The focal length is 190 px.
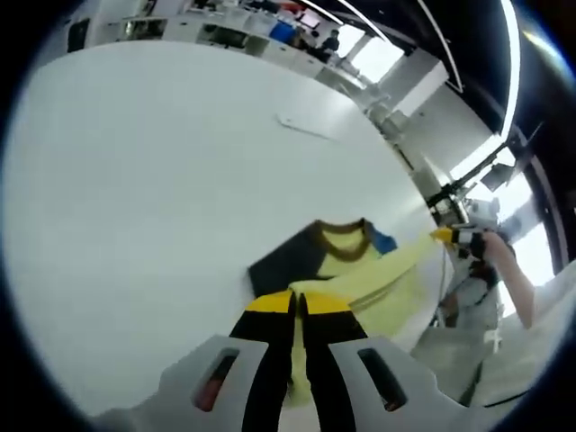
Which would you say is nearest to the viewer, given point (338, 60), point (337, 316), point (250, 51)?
point (337, 316)

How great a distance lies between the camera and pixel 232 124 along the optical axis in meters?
0.33

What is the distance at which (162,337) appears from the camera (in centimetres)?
11.7

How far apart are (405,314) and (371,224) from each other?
0.672 feet

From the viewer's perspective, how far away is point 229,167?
26.9cm

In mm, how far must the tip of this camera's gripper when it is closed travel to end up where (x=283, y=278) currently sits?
97

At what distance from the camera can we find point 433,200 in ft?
2.93

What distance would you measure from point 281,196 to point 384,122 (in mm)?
3695

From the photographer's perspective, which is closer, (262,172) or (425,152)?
(262,172)

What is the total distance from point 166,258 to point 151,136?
196mm

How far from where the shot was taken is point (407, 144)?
408.7 centimetres

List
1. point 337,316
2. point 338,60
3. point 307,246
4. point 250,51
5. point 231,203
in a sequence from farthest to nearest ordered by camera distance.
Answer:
1. point 338,60
2. point 250,51
3. point 307,246
4. point 231,203
5. point 337,316

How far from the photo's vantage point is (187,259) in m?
0.17

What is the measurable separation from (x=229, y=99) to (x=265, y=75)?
32.7 cm

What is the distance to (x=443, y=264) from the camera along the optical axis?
55.7cm

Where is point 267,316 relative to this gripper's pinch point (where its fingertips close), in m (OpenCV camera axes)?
(-0.011, 0.001, -0.042)

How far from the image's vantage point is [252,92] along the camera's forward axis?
17.30 inches

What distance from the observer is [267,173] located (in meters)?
0.31

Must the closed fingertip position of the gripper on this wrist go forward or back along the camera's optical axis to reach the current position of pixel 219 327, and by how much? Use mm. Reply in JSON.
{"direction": "forward", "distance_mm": 31}

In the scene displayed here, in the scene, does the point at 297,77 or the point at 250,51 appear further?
the point at 250,51

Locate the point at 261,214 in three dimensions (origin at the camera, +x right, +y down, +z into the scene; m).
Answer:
(-0.046, 0.004, 0.257)

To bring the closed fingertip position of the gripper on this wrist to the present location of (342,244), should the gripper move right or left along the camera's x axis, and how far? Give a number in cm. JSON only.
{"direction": "right", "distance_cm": 7.8}

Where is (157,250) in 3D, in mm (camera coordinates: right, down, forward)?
(-146, 41, 160)

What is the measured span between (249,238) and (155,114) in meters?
0.28

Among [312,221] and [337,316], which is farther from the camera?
[312,221]

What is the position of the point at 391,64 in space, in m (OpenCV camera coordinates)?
(2.530, -3.912, 3.450)

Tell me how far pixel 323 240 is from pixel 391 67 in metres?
5.55
